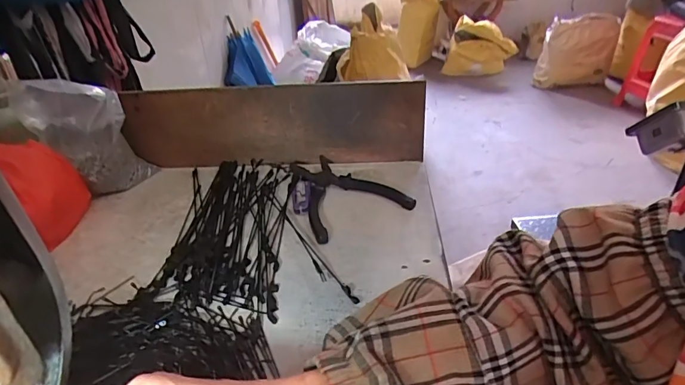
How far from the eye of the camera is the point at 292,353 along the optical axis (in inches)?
13.98

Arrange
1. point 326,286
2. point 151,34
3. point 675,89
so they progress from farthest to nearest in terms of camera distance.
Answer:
point 675,89 > point 151,34 > point 326,286

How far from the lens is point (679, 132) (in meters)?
0.875

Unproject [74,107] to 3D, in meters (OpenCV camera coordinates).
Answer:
(-0.320, -0.101, 0.531)

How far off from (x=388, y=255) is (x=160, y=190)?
33.3 centimetres

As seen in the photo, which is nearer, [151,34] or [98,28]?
[98,28]

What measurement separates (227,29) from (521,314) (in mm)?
1722

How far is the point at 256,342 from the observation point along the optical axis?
14.30 inches

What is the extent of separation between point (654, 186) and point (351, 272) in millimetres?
1951

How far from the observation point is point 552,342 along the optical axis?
0.269 meters

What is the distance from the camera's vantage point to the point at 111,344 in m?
0.356

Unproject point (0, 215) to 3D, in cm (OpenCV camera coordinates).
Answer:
(-14.4, 1.0, 18.7)

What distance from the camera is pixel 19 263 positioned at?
0.659 ft

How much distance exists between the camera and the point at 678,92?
1953mm

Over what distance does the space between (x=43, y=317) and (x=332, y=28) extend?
2760mm

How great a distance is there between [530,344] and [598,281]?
5.6 cm

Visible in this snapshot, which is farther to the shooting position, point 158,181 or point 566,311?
point 158,181

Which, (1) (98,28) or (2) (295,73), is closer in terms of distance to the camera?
(1) (98,28)

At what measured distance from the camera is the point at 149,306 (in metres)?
0.398

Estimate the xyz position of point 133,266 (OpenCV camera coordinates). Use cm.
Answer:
(-21.7, 7.7, 46.2)

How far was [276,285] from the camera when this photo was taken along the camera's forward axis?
416 millimetres

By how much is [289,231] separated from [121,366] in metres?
0.210

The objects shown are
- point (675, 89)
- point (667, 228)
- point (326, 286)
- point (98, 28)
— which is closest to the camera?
point (667, 228)
